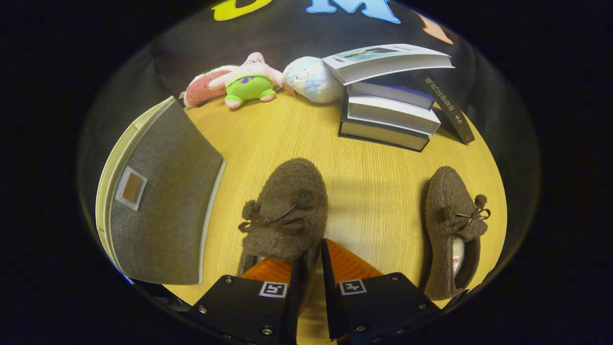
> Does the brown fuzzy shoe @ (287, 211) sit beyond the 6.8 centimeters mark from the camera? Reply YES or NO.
YES
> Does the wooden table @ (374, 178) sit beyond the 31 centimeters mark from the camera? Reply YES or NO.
NO
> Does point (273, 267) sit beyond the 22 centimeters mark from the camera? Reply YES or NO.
NO
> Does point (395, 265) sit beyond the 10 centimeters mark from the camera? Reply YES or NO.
YES
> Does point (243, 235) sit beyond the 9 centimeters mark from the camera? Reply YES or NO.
YES
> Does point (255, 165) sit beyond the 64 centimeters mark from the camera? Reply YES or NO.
NO
